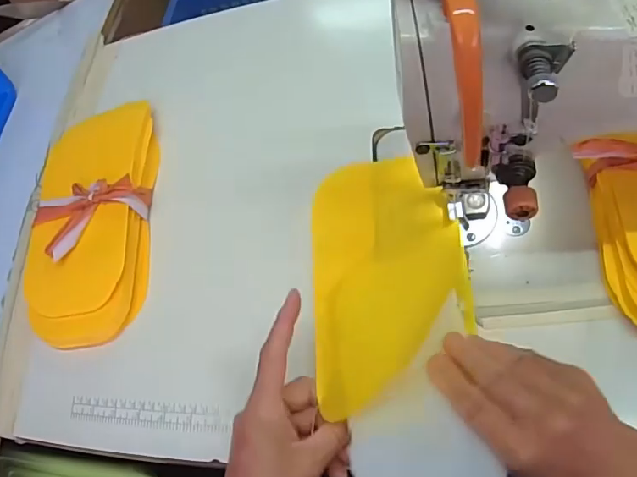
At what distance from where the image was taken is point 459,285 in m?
0.372

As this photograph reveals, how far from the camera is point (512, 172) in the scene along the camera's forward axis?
27.7 centimetres

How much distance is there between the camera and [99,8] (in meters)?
0.710

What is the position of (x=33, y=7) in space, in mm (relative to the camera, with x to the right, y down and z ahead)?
(-478, -403, 732)

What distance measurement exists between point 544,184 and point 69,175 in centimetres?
45.4

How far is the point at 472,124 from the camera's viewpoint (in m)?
0.218

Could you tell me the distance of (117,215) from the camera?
1.498ft

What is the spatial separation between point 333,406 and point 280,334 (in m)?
0.058

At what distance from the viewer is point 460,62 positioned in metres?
0.191

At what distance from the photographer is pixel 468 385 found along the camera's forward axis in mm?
291

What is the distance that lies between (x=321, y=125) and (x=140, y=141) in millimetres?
193

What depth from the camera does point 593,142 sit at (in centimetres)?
35.1

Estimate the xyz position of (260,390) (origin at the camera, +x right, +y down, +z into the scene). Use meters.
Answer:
(-0.036, 0.096, 0.317)

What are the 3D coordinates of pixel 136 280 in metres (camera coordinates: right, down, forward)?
(-0.165, 0.038, 0.454)

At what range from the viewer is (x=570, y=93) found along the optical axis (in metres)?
0.226
